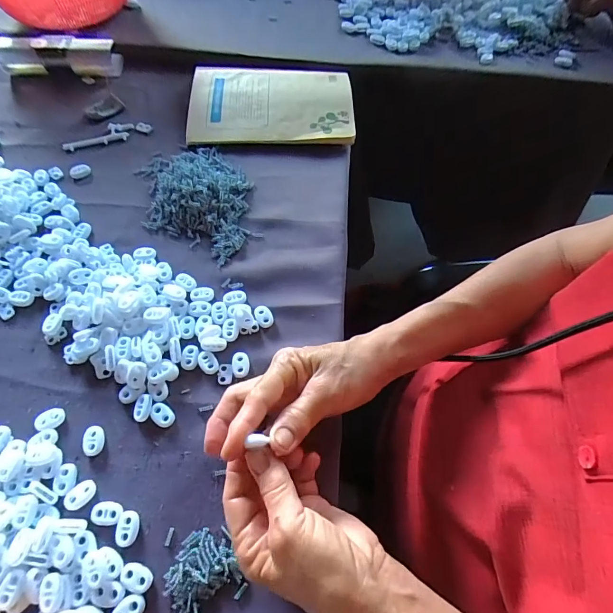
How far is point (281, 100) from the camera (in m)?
0.481
